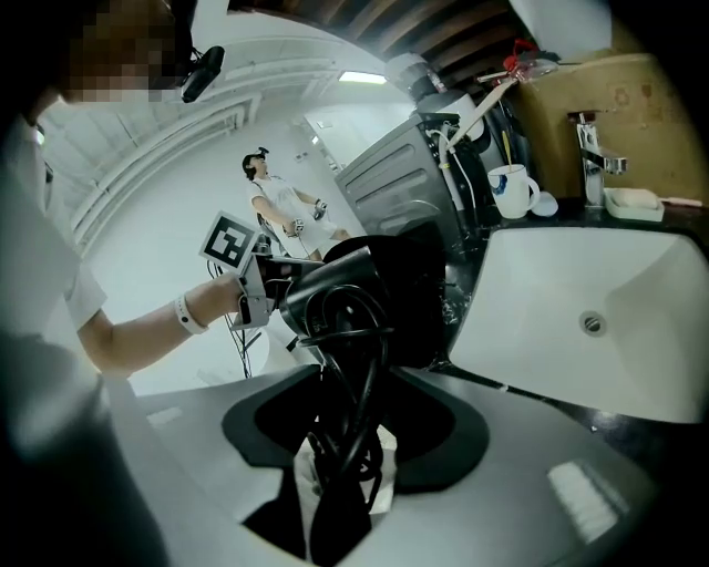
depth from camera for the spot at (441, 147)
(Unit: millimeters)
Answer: The camera is 417 mm from the spot at (441, 147).
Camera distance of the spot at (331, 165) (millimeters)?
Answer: Roughly 2046 mm from the viewpoint.
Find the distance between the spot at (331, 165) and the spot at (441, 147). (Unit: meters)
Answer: ~2.10 m
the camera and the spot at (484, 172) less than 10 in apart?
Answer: no
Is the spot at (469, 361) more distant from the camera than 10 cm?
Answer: yes
